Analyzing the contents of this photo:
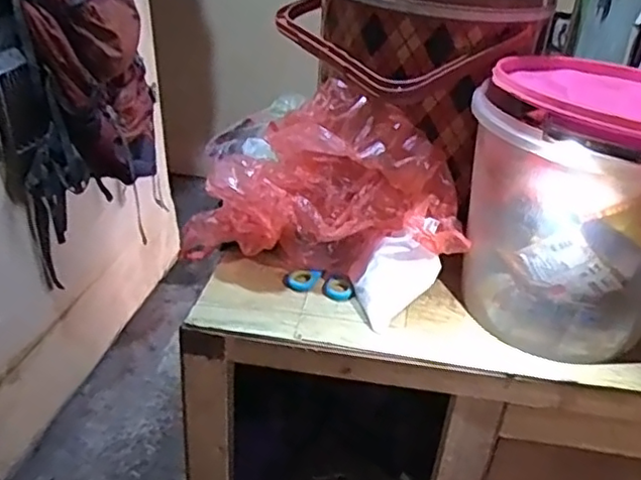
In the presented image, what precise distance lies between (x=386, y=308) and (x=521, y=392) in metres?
0.162

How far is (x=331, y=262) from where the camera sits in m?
0.723

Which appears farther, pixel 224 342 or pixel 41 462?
pixel 41 462

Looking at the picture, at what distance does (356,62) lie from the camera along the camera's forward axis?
27.97 inches

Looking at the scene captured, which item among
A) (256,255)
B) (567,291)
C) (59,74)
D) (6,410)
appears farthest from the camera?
(6,410)

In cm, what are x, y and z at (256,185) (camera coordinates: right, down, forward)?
(-6.6, -5.8, 68.7)

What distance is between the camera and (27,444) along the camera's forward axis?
5.843 feet

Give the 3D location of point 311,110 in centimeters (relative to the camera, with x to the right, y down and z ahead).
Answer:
(-0.9, -14.7, 72.4)

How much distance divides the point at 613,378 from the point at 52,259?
1.481 meters

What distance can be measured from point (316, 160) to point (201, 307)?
0.205 m

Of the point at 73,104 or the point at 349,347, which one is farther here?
the point at 73,104

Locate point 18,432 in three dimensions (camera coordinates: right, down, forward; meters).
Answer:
(-0.792, 0.509, 1.754)

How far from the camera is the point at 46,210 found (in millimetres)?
1626

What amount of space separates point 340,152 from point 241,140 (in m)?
0.271

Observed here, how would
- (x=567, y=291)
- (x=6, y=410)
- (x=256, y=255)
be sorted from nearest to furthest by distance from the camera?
(x=567, y=291) → (x=256, y=255) → (x=6, y=410)

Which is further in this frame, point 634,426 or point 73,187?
point 73,187

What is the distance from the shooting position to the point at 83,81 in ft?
5.108

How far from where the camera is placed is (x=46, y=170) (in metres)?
1.591

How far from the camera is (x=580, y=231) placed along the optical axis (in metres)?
0.543

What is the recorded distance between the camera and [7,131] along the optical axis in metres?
1.525

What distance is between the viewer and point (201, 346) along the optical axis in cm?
65.9

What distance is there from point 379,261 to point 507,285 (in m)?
0.140

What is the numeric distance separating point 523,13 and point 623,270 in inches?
11.84
